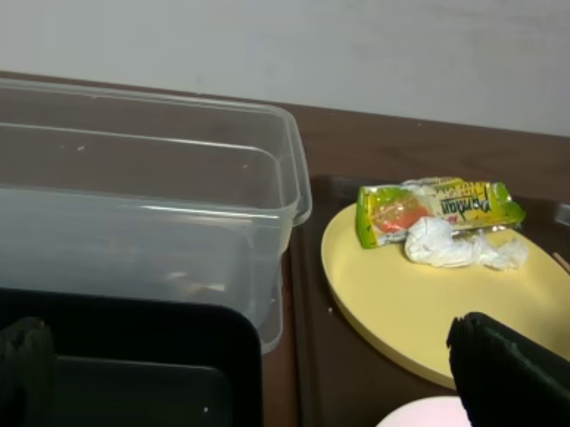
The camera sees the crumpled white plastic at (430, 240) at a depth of 36.4 cm.
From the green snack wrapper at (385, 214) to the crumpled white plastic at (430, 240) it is 3.9 cm.
